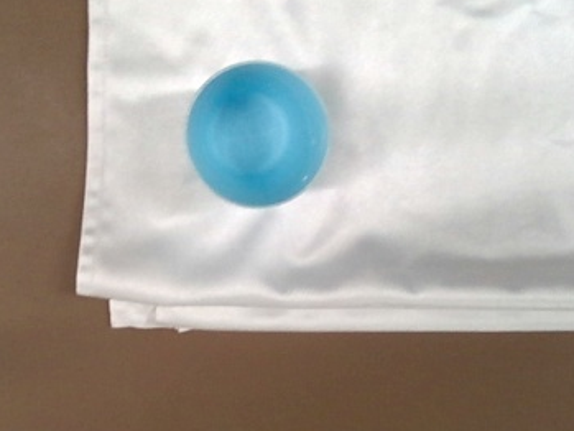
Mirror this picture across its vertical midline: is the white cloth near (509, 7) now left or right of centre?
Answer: left
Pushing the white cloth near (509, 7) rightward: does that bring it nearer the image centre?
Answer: no
